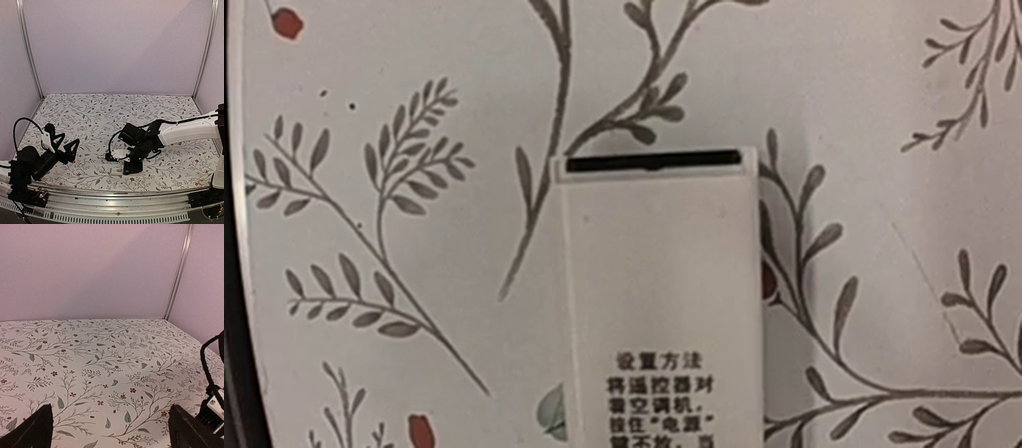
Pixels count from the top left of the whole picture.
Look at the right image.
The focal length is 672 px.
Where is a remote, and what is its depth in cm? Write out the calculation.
Pixel: (659, 333)
Opposite edges: (568, 434), (763, 425)
Size in the image = √((763 - 568)² + (434 - 425)²) = 195 px
Physical size ≈ 2.8 cm
Distance from the camera = focal length · physical size / size in the image = 672 · 2.8 / 195 = 9.6 cm
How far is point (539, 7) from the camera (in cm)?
11.5
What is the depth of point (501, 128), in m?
0.117
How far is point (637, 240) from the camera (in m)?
0.091
